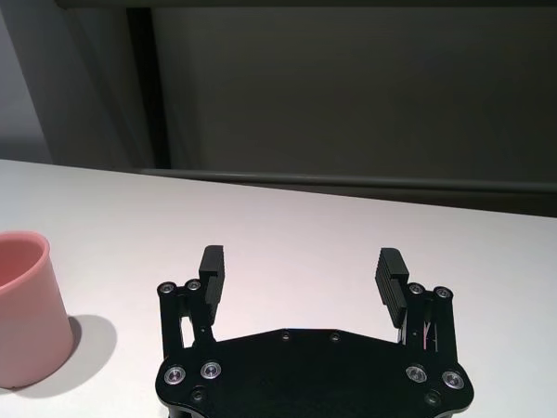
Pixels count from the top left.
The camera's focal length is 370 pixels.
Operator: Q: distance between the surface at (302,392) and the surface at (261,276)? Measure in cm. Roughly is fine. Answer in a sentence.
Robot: The real-world distance between the surface at (302,392) and the surface at (261,276) is approximately 23 centimeters.
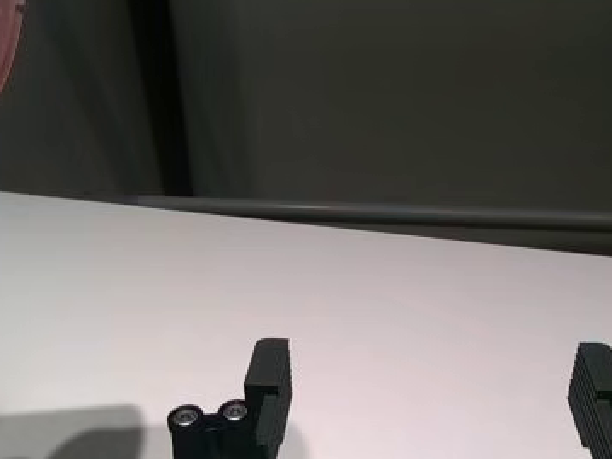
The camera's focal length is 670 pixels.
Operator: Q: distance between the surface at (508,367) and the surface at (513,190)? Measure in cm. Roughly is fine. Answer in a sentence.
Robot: The real-world distance between the surface at (508,367) and the surface at (513,190) is approximately 61 centimeters.
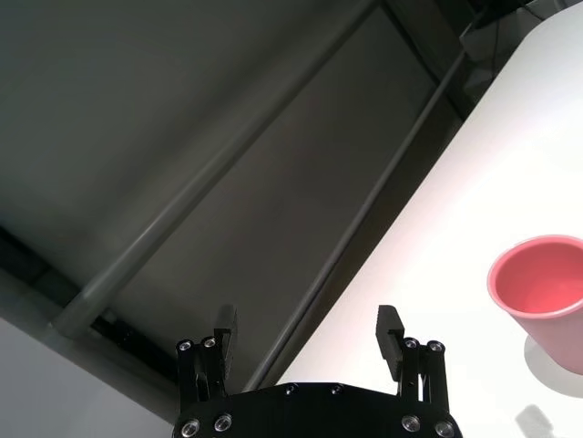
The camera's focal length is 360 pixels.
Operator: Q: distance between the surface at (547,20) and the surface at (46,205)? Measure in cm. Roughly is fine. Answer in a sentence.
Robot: The real-world distance between the surface at (547,20) and the surface at (46,205) is approximately 103 centimeters.
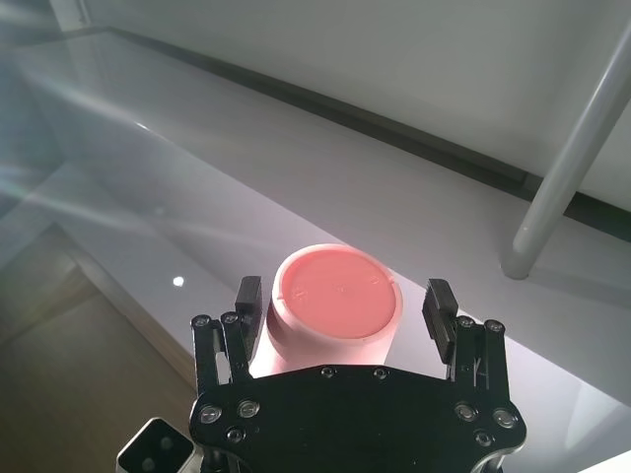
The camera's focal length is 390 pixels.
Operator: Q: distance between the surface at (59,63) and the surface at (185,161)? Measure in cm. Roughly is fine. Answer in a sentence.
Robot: The real-world distance between the surface at (59,63) and the surface at (185,161) is approximately 82 centimeters.
